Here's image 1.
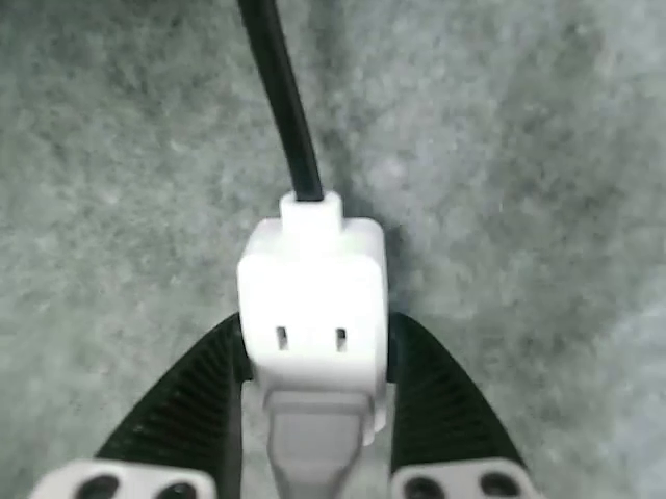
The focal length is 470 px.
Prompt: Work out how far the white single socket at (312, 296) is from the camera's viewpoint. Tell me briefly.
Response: 97 mm, roughly.

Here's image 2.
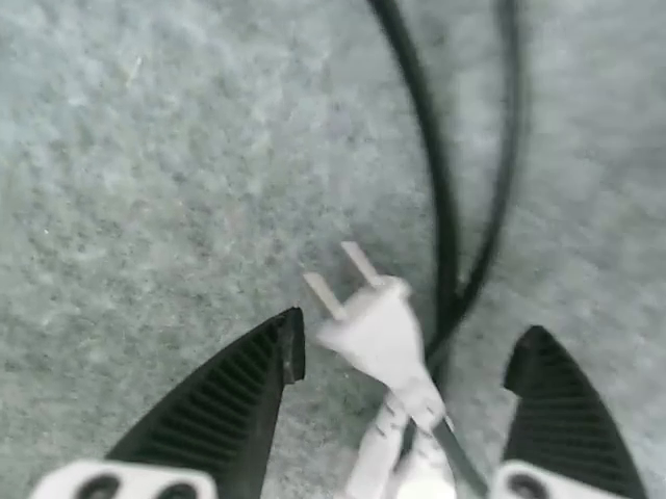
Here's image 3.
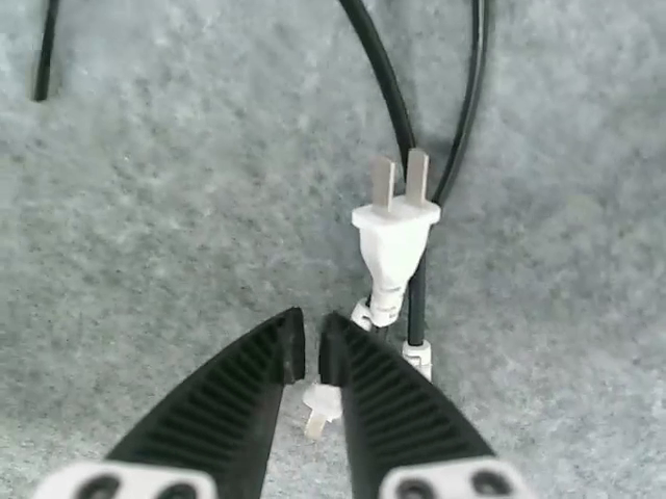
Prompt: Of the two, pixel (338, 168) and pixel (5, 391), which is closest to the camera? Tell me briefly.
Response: Pixel (338, 168), by the look of it.

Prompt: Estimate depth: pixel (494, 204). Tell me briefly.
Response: That's 147 mm.

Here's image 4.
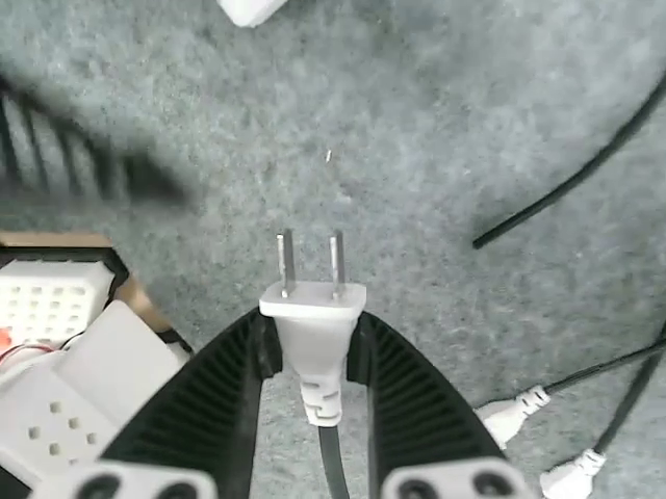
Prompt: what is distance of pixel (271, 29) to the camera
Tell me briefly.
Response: 165 mm or so.

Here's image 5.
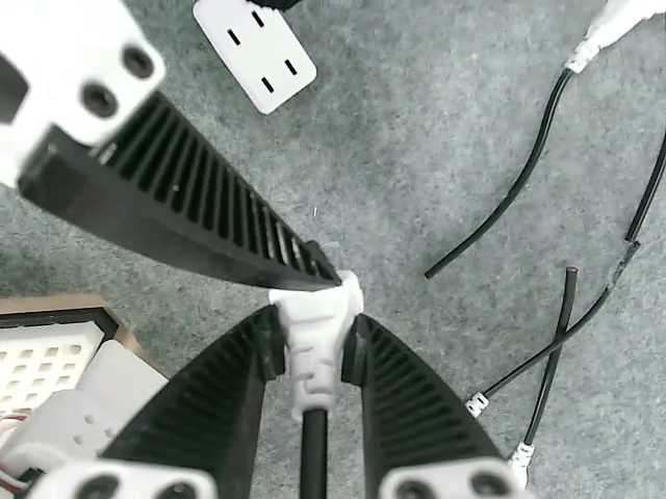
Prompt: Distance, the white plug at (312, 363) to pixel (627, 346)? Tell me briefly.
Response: Roughly 264 mm.

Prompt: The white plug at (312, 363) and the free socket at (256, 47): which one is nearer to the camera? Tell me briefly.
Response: The white plug is nearer the lens.

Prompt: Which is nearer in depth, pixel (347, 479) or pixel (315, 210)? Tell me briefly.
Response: I'd say pixel (315, 210).

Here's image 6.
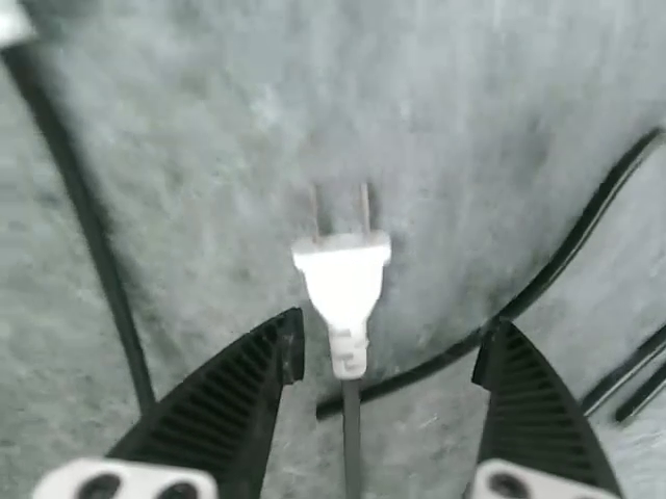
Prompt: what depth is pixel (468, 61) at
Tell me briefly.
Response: Around 113 mm.

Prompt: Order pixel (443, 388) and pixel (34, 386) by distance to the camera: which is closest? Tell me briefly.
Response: That would be pixel (34, 386).

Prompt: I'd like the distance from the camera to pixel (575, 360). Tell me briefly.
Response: Approximately 166 mm.

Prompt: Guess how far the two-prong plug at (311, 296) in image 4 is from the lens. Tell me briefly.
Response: It's roughly 119 mm from the lens.

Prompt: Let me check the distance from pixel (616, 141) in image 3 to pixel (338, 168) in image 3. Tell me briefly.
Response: About 82 mm.

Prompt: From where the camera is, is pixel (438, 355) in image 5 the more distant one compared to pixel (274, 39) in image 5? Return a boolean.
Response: True

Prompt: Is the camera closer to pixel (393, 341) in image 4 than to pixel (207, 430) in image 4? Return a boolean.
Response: False

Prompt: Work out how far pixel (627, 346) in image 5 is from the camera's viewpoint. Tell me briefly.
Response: About 299 mm.

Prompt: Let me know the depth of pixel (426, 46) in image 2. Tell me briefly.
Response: It's about 105 mm away.

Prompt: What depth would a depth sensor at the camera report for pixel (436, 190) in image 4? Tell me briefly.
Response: 188 mm from the camera.

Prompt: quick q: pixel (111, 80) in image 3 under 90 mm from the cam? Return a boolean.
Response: False

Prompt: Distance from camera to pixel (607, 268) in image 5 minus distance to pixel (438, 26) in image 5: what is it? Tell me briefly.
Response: Roughly 59 mm.

